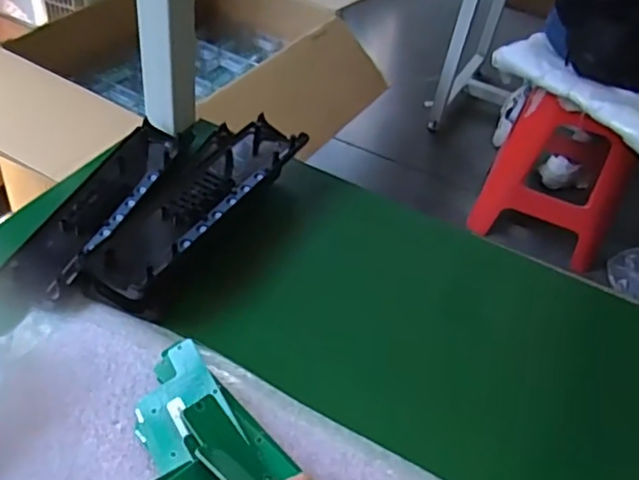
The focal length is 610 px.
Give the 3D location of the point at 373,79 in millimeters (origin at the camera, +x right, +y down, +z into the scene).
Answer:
(144, -434, 1669)

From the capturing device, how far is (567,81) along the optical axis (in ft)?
4.75

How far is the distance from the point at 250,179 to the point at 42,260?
0.630ft

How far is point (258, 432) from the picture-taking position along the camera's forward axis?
0.39 m

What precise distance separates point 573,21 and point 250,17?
3.001 ft

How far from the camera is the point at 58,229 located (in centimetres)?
52.4

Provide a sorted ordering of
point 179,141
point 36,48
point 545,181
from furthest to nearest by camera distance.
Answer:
point 545,181 > point 36,48 > point 179,141

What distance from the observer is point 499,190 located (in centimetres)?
176.4

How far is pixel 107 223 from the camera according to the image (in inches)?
20.84

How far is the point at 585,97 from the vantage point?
1.42m

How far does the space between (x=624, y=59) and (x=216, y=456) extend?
142.8 cm

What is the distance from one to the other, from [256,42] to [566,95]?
2.895 feet

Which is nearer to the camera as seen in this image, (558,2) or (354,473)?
(354,473)

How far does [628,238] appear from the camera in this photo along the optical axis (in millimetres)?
2085

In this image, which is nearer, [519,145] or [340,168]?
[519,145]

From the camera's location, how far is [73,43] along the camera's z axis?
1473 millimetres

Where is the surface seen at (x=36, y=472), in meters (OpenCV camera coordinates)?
(-0.172, 0.141, 0.363)

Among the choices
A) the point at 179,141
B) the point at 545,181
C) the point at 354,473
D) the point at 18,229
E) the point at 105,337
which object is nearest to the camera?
the point at 354,473

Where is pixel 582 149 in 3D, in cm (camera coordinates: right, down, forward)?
(82.2, -28.2, 196.6)

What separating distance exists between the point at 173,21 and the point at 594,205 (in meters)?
1.37

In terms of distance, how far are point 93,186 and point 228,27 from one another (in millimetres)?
1479

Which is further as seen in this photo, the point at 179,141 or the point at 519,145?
the point at 519,145

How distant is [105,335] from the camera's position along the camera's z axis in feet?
1.45
